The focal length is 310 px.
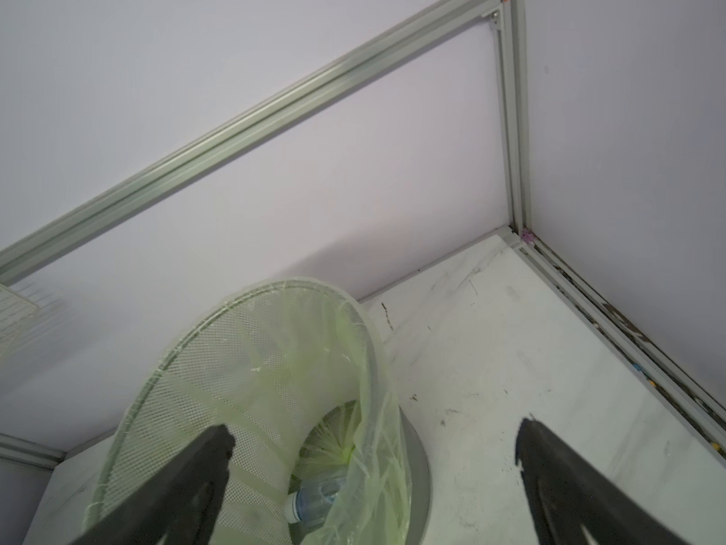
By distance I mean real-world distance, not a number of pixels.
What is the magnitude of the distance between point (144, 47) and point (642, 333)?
769 mm

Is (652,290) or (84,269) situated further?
(84,269)

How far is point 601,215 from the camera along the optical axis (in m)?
0.435

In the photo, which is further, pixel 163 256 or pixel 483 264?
pixel 483 264

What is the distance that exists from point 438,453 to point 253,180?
463 millimetres

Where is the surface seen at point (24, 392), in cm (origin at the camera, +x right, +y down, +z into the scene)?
(-66.4, 21.8, 61.9)

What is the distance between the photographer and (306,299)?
0.328 metres

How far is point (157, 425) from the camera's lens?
0.320m

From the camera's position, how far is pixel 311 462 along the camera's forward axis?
47.7 cm

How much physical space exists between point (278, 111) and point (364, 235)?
25.3 cm

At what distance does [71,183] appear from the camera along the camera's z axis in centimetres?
41.7

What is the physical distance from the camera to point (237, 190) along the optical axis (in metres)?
0.475

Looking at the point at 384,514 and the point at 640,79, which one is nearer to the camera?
the point at 384,514

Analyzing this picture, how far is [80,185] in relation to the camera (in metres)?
0.421

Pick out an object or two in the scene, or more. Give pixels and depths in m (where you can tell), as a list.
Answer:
- bin (247, 378): 0.394 m
- clear bottle (317, 495)

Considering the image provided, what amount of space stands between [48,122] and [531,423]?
556mm

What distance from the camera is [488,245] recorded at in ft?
2.039

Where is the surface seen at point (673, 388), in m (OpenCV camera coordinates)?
(0.404, 0.140, 0.389)
